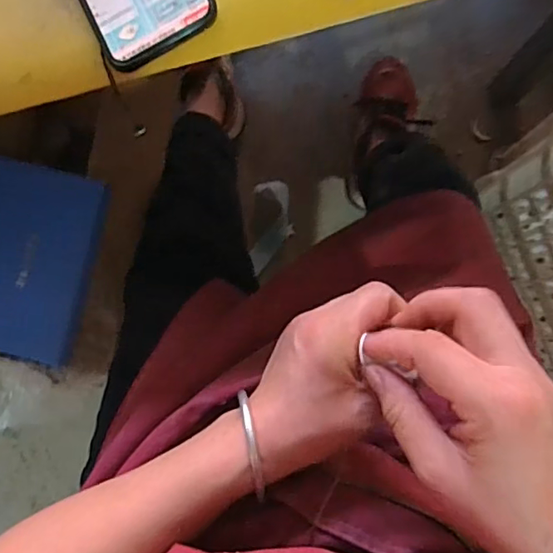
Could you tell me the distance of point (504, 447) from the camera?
253mm

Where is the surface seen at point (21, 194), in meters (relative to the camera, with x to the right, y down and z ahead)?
(-0.372, -0.120, 0.724)

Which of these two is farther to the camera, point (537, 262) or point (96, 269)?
point (96, 269)

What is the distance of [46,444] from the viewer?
1031 mm

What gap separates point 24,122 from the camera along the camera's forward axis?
754mm

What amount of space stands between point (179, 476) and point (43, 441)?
0.855 m

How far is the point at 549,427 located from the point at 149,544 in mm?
226

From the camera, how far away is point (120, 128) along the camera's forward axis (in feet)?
2.552

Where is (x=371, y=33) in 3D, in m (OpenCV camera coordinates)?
(0.179, -0.480, 1.095)

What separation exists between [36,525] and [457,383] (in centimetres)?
26.9

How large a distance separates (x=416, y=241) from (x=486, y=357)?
262 mm

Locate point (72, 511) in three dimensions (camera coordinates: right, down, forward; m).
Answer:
(-0.131, 0.151, 0.320)

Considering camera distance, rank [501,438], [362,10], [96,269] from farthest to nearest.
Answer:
[96,269], [362,10], [501,438]

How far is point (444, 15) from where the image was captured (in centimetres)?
106.6

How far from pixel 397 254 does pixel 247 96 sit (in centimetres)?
66.5

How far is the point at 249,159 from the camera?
1.092 meters

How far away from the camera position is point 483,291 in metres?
0.289

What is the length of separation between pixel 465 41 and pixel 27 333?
94.2cm

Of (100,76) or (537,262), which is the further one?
(537,262)

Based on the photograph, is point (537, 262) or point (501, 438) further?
point (537, 262)

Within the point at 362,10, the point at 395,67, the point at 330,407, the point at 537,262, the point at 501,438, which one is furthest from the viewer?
the point at 395,67

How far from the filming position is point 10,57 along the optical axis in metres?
0.342

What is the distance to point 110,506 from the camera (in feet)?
1.040
